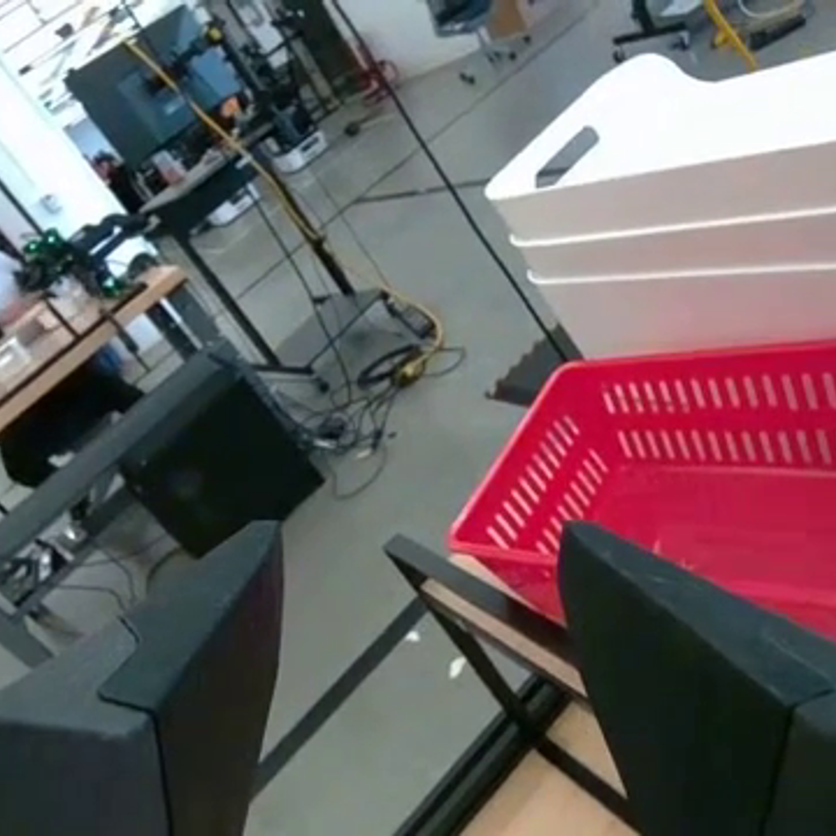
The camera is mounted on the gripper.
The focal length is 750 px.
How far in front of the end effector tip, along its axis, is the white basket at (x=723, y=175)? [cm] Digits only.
18.8

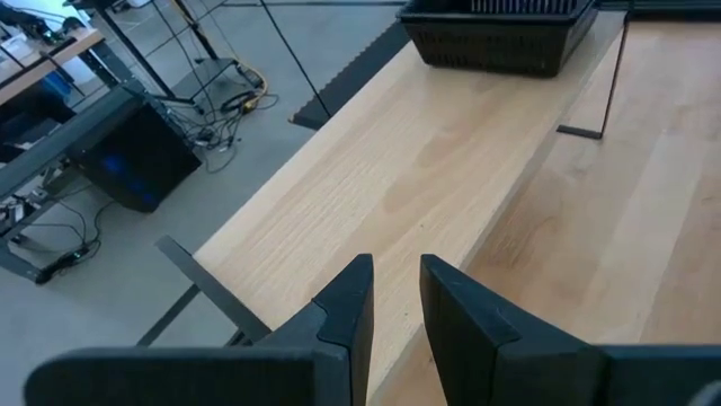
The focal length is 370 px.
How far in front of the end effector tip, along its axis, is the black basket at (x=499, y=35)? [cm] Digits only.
23.8

